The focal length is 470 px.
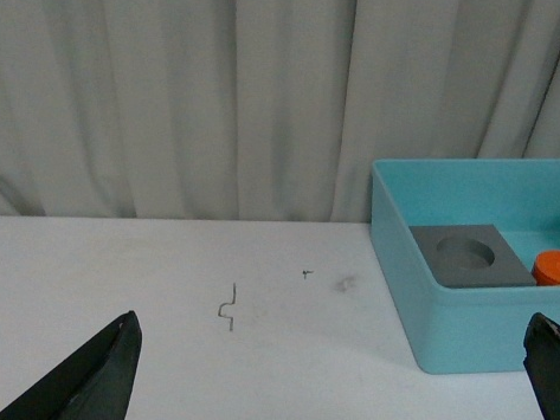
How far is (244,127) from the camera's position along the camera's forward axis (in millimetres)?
535

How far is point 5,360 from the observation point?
1.375 feet

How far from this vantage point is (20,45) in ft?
1.57

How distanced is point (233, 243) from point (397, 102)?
0.820 feet

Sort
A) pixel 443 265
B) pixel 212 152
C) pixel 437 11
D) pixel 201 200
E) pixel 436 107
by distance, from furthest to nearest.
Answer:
1. pixel 201 200
2. pixel 212 152
3. pixel 436 107
4. pixel 437 11
5. pixel 443 265

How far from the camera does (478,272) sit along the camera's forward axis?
39.7 cm

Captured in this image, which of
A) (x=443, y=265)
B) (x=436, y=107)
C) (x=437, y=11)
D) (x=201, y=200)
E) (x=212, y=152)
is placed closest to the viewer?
(x=443, y=265)

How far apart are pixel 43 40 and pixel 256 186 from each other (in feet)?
0.91

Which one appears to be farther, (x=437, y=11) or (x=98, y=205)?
(x=98, y=205)

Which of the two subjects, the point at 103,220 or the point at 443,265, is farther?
the point at 103,220

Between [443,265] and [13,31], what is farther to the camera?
[13,31]

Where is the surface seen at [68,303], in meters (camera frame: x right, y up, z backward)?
(-0.218, -0.096, -0.483)

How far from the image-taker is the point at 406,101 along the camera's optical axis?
514 millimetres

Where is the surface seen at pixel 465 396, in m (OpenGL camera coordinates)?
(0.154, -0.155, -0.387)

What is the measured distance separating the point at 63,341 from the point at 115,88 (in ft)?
0.88

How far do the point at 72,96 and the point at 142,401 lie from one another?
0.33 metres

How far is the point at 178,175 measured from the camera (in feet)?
1.89

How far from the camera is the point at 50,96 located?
0.51 meters

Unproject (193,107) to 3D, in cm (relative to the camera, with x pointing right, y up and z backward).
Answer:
(-9.6, 11.4, -52.5)

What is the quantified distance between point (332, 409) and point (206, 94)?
34.3 centimetres

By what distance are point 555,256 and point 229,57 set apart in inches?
14.82

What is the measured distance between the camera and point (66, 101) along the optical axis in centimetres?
51.6

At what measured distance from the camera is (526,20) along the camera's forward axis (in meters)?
0.47
